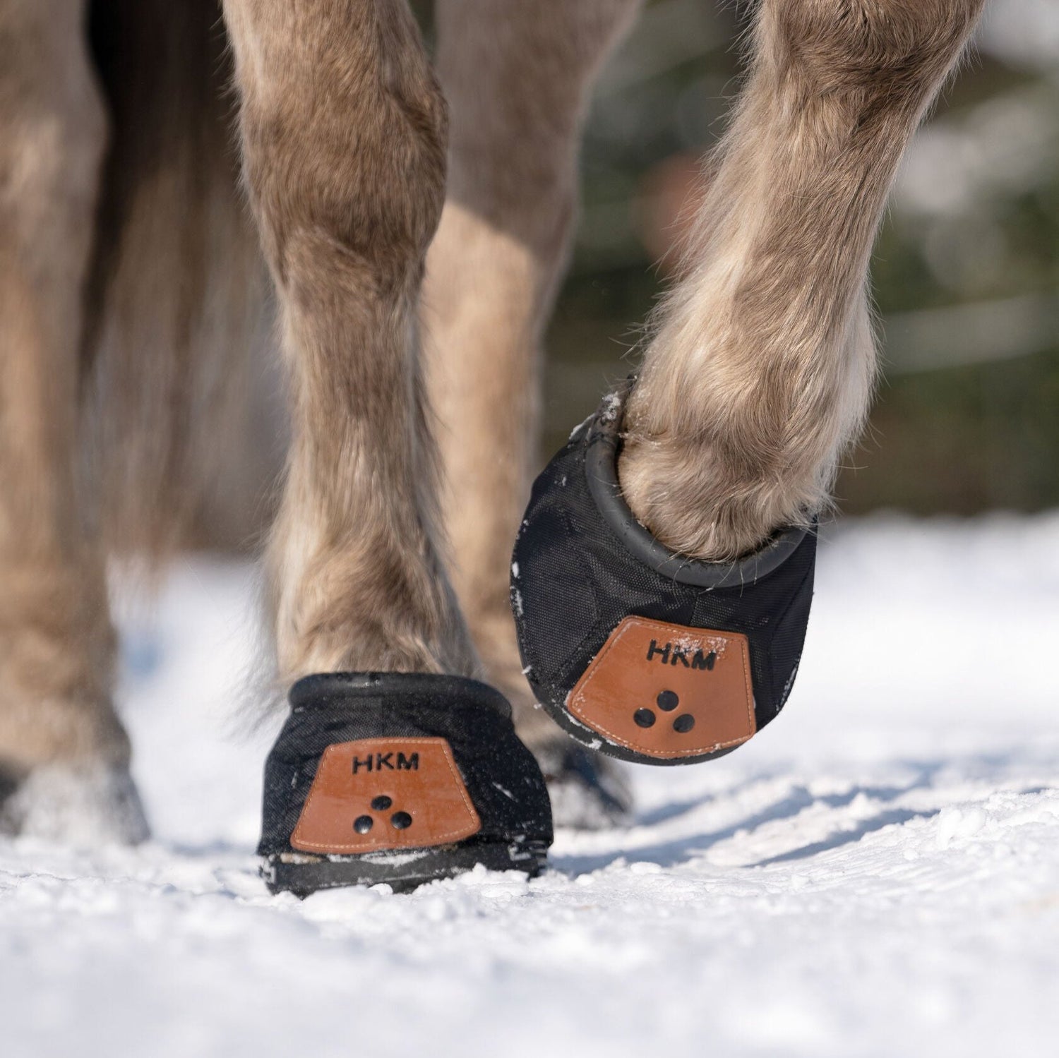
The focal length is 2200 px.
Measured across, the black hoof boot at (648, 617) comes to 0.135 m.
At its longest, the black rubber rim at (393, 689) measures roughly 0.094 m.
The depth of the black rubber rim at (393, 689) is 0.961 m.
